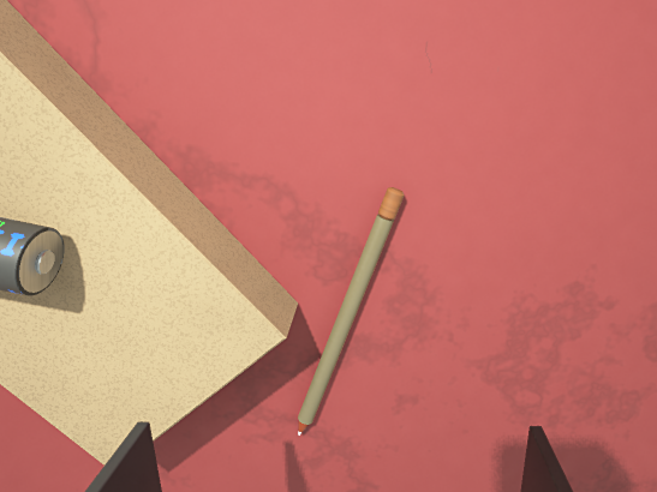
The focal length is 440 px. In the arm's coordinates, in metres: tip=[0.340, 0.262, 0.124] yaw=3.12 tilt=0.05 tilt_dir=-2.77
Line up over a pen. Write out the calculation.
Pen: at (351, 305)
Spot straight below the gripper: (348, 327)
Gap right in the picture ≈ 0.001 m
Gap up in the picture ≈ 0.011 m
Picture right, in the arm's axes = (cos(yaw), sin(yaw)) = (cos(3.12), sin(3.12)) = (-1.000, 0.022)
Picture up, in the arm's axes = (-sin(yaw), cos(yaw)) = (-0.022, -1.000)
Move = gap right × picture right + gap up × picture up = 0.001 × (-1.000, 0.022) + 0.011 × (-0.022, -1.000) = (-0.001, -0.011) m
New position = tip + move = (0.340, 0.262) + (-0.001, -0.011) = (0.339, 0.251) m
Distance to move = √((-0.001)² + (-0.011)²) = 0.011 m
Lined up already (within 0.02 m)? 0.011 < 0.02, so yes
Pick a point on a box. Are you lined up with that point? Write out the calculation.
Box: at (125, 268)
Spot straight below the gripper: (348, 327)
Gap right in the picture ≈ -0.073 m
Gap up in the picture ≈ 0.036 m
Picture right, in the arm's axes = (cos(yaw), sin(yaw)) = (cos(3.12), sin(3.12)) = (-1.000, 0.022)
Picture up, in the arm's axes = (-sin(yaw), cos(yaw)) = (-0.022, -1.000)
Move = gap right × picture right + gap up × picture up = -0.073 × (-1.000, 0.022) + 0.036 × (-0.022, -1.000) = (0.072, -0.038) m
New position = tip + move = (0.340, 0.262) + (0.072, -0.038) = (0.412, 0.224) m
Distance to move = √(0.072² + (-0.038)²) = 0.081 m
Lined up (within 0.02 m)? 0.081 ≥ 0.02, so no
